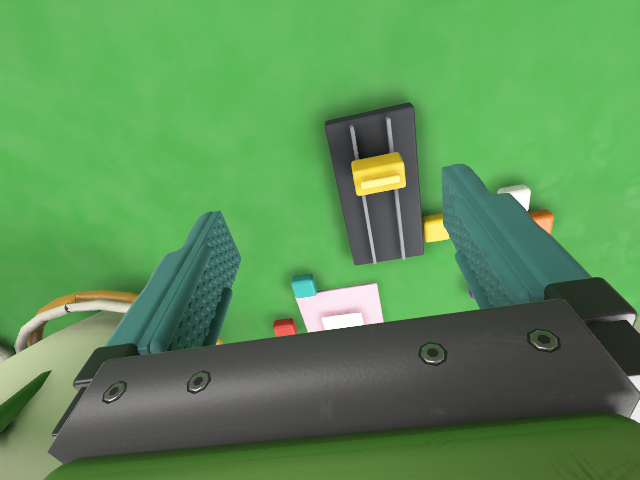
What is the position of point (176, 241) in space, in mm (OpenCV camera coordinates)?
(-189, 2, 452)

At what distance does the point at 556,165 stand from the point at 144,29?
445 millimetres

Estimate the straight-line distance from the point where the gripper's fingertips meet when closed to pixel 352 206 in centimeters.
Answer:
24.7

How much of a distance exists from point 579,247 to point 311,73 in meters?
0.400

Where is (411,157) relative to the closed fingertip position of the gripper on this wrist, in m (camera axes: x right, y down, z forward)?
(0.091, -0.077, 0.209)

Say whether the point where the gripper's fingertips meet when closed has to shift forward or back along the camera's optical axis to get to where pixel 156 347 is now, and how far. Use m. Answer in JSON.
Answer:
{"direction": "back", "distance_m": 0.061}

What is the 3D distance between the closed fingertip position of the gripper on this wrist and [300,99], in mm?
238

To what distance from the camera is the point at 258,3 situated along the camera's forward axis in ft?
0.999

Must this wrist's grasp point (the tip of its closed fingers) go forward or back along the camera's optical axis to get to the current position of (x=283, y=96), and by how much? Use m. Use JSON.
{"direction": "forward", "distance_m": 0.195}

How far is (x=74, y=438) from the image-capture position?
0.061 m

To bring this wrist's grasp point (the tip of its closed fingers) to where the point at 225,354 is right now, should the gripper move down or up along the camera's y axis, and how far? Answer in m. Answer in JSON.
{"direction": "down", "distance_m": 0.033}

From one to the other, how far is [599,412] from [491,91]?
0.365 m

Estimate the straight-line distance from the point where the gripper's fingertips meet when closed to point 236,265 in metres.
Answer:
0.049

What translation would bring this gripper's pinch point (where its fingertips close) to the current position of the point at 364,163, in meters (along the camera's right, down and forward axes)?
(0.039, -0.066, 0.190)

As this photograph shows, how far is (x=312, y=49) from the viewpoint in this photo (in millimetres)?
324

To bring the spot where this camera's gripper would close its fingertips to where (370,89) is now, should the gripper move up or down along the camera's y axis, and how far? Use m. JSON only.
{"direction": "up", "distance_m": 0.140}

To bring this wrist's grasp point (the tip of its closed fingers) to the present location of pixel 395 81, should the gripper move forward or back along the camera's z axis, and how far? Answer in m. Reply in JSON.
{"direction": "forward", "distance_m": 0.185}

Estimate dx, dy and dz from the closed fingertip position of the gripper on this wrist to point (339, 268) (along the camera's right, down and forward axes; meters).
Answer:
(0.021, 0.050, 0.319)

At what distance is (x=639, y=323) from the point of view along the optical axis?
1563 mm

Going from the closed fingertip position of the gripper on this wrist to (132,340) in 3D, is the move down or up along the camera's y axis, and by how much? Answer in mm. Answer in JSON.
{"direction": "down", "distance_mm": 37}
